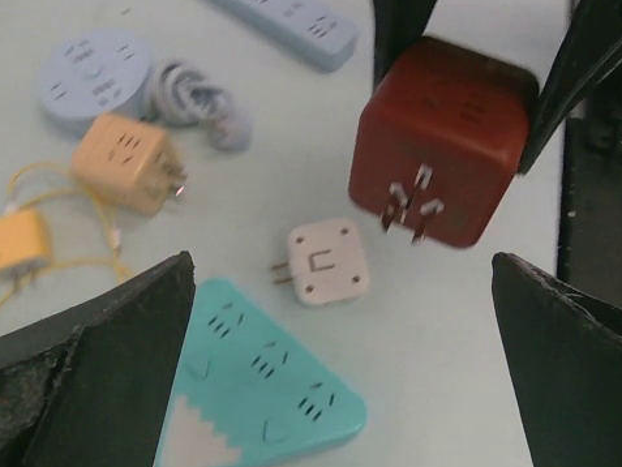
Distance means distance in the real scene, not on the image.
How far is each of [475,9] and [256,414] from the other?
43.5 cm

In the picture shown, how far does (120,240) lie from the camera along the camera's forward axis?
42.4 cm

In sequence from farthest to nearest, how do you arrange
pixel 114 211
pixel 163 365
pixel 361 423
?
pixel 114 211 > pixel 361 423 > pixel 163 365

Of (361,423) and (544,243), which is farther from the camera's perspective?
(544,243)

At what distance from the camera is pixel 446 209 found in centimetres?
18.9

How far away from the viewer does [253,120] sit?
0.462 metres

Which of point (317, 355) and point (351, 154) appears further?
point (351, 154)

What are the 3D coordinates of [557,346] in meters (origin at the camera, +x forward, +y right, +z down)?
(0.102, 0.050, 0.023)

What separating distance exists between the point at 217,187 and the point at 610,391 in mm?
386

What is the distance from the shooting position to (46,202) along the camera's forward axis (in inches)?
17.32

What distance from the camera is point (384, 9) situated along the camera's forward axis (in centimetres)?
18.3

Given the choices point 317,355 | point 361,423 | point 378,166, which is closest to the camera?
point 378,166

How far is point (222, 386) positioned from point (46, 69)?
1.060 ft

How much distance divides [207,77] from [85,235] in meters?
0.168

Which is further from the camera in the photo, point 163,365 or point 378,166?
point 378,166

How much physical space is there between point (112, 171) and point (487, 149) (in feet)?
0.983

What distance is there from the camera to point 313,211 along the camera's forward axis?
16.77 inches

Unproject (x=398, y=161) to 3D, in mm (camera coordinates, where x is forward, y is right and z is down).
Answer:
(183, 32, -26)

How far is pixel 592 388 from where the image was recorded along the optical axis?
0.285 feet

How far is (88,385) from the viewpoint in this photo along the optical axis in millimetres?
95

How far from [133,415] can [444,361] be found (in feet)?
0.988

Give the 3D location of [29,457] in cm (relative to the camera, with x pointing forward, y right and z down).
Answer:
(7.9, -4.1, 3.3)

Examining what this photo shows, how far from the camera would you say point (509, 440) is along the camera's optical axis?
35.5 cm
